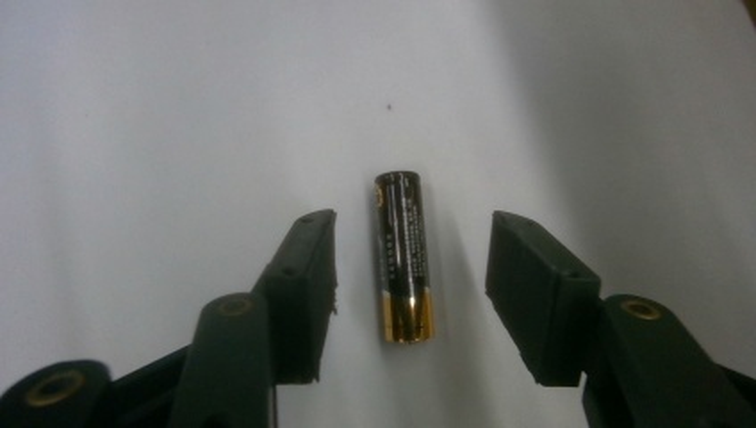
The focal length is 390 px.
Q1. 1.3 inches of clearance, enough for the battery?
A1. yes

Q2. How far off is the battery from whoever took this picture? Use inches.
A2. around 4.3 inches

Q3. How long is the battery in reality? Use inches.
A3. around 1.9 inches

